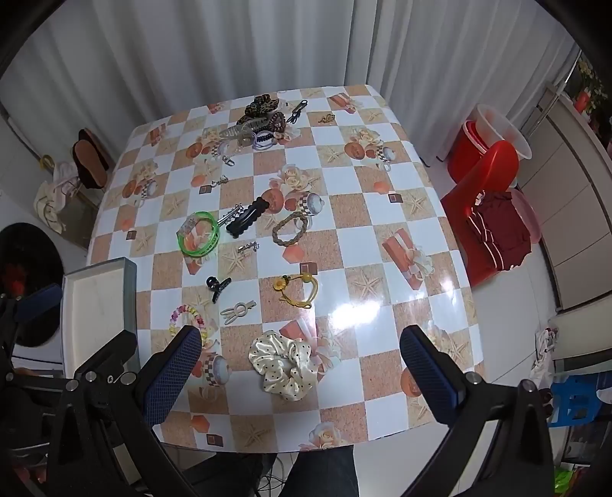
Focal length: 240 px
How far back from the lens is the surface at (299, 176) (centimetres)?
Estimated at 41 cm.
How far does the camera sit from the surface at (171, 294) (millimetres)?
Depth: 338 mm.
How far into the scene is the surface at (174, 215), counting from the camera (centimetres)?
39 cm, roughly.
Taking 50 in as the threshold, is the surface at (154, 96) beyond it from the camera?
No.
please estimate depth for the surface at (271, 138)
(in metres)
That's 0.45 m.
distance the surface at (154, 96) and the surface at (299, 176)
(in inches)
Somewhere around 27 in.
